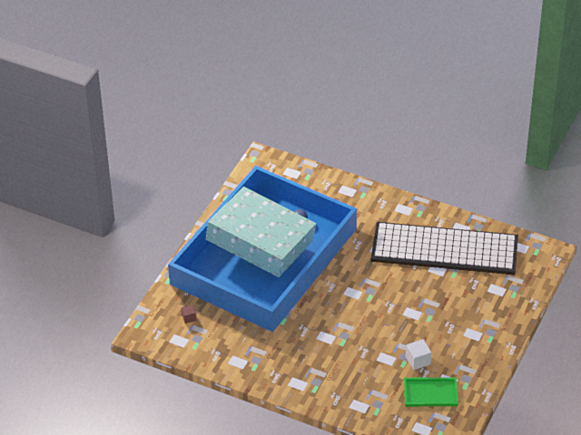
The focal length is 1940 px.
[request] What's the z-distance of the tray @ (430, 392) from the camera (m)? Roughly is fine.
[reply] 4.5
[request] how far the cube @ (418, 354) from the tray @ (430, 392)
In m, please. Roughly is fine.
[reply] 0.1
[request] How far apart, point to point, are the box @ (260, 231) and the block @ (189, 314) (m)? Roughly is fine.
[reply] 0.3
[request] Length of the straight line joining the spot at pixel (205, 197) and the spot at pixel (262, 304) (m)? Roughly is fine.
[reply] 1.5
